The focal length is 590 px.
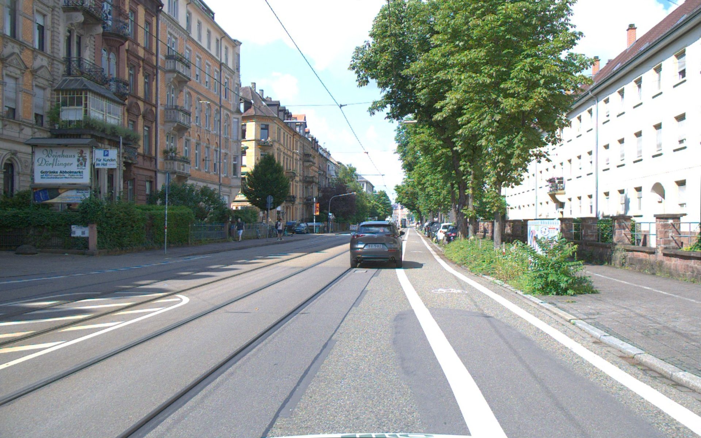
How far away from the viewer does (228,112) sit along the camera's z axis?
6137 centimetres

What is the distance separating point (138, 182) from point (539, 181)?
38.2 meters

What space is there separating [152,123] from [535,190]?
3821 centimetres

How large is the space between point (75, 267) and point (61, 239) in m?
5.05

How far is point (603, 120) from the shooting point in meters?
39.8

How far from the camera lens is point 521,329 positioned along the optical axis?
863 centimetres

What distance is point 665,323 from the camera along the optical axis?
8869 millimetres

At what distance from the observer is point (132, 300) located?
38.3 ft

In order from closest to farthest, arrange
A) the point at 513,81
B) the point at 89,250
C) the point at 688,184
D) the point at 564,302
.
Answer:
the point at 564,302 → the point at 513,81 → the point at 89,250 → the point at 688,184

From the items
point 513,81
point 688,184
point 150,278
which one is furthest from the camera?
point 688,184

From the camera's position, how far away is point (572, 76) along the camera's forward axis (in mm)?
17995

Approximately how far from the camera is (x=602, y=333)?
852 cm

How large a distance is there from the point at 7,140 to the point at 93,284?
17.6 metres

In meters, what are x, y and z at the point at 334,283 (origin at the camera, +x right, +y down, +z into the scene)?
(-0.55, 1.66, 15.13)

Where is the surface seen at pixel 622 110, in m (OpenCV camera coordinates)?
(16.61, -6.24, 36.81)

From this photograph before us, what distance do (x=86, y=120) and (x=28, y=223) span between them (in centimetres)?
805

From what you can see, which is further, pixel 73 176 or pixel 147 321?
pixel 73 176

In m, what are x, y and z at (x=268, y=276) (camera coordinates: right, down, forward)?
(-2.53, 1.67, 17.03)

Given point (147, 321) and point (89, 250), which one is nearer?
point (147, 321)

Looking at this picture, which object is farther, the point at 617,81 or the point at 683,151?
the point at 617,81

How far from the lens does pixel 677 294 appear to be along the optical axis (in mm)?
12015

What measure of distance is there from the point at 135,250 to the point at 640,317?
2386 centimetres

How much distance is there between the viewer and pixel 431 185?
5203 cm
